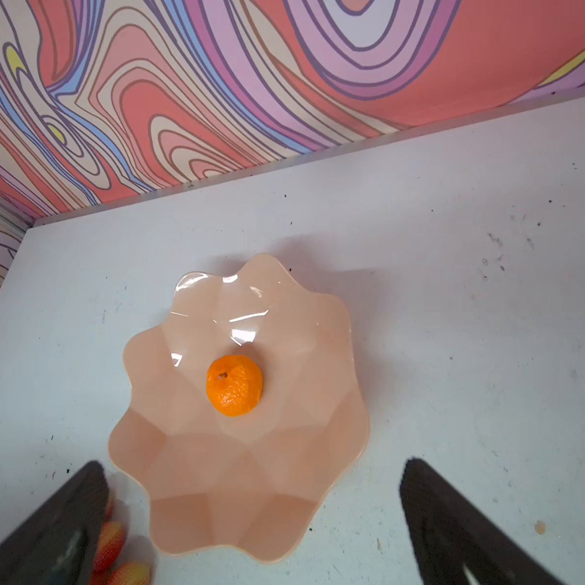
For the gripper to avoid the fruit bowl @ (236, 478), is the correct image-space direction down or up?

up

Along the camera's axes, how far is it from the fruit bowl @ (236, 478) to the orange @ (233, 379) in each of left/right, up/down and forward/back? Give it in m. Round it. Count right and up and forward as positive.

(0.00, 0.08, 0.01)

